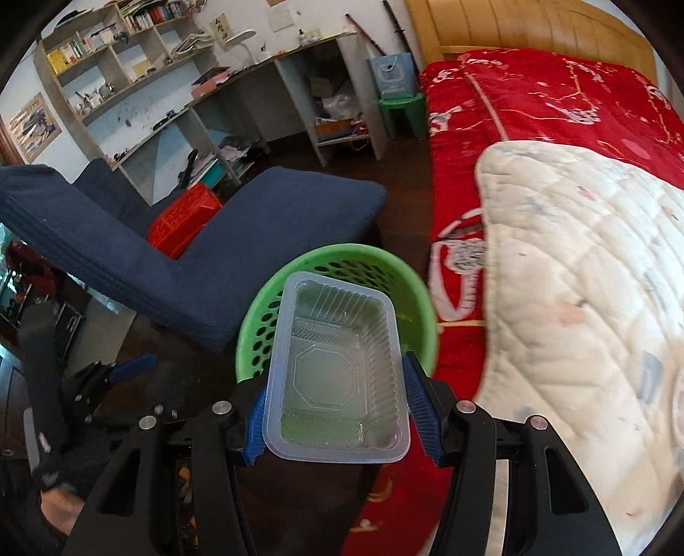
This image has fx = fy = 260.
The depth of point (462, 169) is 15.7 in.
Comparing how far point (563, 279) and point (373, 98) are from the camera, the farther is point (373, 98).
From the lens, point (393, 220) is about 40.9 in away.
Point (377, 149) has a depth from the camera of 50.7 in.
As the crow flies, point (377, 149) to point (373, 98) is 13.2 in.
